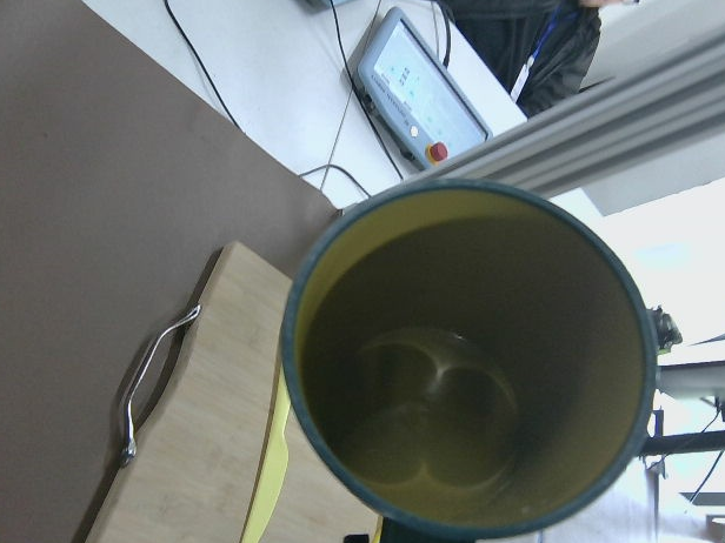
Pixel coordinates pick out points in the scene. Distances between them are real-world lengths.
Input: Now find how far the spot at column 553, row 78 is from the spot at column 100, row 46. Tell me briefly.
Output: Around 1.447 metres.
Input: How do the spot at column 266, row 321 and the spot at column 293, row 316 compare, which is closer to the camera? Answer in a sentence.
Output: The spot at column 293, row 316 is closest.
Input: Which is closer: the spot at column 553, row 78, the spot at column 100, row 46? Answer in a sentence.
Output: It's the spot at column 100, row 46.
Input: Kindly provide the distance between the spot at column 266, row 321 and the spot at column 464, row 53. Answer in a sentence.
Output: It comes to 0.880 metres.
Input: How far back from the lens is the spot at column 556, row 86? Answer in a sentence.
Output: The camera is 1.603 metres from the spot at column 556, row 86.
Input: Which one is farther, camera-wise: the spot at column 464, row 53 or the spot at column 550, row 303? Answer in a sentence.
Output: The farther one is the spot at column 464, row 53.
